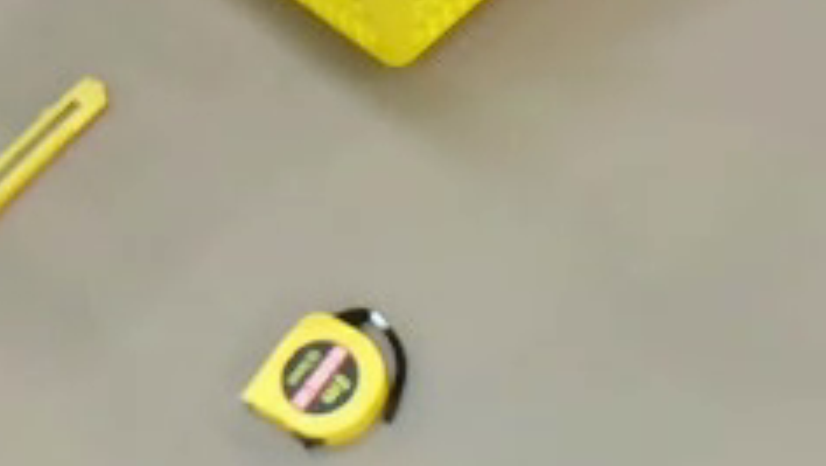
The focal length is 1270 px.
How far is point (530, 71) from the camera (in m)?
0.697
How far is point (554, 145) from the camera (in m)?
0.678
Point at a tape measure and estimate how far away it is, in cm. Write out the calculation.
Pixel: (323, 387)
Endpoints: (285, 430), (389, 326)
Size in the image = √((389 − 285)² + (430 − 326)²) = 147 px
True size ≈ 7.3 cm
Distance = focal length × true size ÷ size in the image = 1270 × 7.3 ÷ 147 = 63.1 cm
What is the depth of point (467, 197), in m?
0.669
